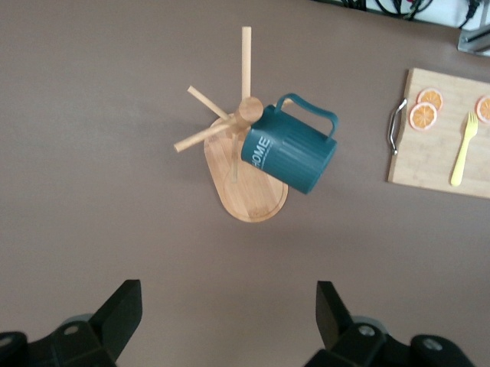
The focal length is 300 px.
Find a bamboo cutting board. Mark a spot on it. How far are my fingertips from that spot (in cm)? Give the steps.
Where the fingertips would meet: pixel (228, 298), depth ≈ 16.4 cm
Bamboo cutting board: pixel (424, 160), depth ≈ 62.3 cm
Forward = object depth − fingertip depth = 62.3 − 16.4 = 45.9 cm
Right of the fingertips ≈ 38.5 cm
Down from the fingertips ≈ -11.7 cm
Distance = √(forward² + right² + down²) = √(45.9² + 38.5² + (-11.7)²) = 61.0 cm
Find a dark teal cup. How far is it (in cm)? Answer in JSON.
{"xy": [281, 145], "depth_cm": 34.2}
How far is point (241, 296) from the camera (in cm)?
61.9
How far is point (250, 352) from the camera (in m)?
0.635
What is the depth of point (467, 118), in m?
0.626
